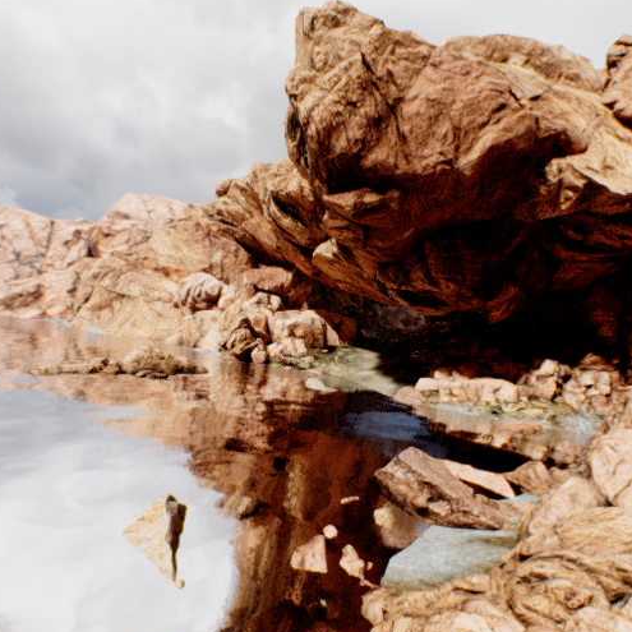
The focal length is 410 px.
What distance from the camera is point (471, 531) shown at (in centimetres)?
1495

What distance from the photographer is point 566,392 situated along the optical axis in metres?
45.2

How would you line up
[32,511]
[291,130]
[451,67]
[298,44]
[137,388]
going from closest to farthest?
1. [32,511]
2. [137,388]
3. [451,67]
4. [291,130]
5. [298,44]

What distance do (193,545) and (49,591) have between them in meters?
3.86

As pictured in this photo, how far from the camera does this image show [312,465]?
2049 centimetres

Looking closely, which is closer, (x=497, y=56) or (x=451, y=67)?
(x=451, y=67)

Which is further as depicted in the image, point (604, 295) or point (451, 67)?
point (604, 295)

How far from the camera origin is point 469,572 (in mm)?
11757

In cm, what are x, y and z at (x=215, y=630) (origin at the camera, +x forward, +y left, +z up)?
(892, 233, -726)

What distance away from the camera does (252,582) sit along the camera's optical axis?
10764 millimetres

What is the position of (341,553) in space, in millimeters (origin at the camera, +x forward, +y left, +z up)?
(12770, -820, -7710)

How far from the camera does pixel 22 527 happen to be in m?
11.8

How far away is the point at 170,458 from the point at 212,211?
226ft

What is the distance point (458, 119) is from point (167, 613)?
36.2 metres

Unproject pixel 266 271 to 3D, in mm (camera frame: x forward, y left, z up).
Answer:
(74828, 9131, 7924)

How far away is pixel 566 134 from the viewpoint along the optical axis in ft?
118

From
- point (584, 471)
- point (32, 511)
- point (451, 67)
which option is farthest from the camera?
point (451, 67)

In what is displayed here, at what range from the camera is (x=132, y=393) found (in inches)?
1206

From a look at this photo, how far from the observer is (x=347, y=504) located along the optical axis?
16.5m

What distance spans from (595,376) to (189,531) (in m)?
46.9

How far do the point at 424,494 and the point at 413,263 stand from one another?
3242 centimetres

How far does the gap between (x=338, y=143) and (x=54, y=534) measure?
3417cm

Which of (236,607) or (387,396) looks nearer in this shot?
(236,607)
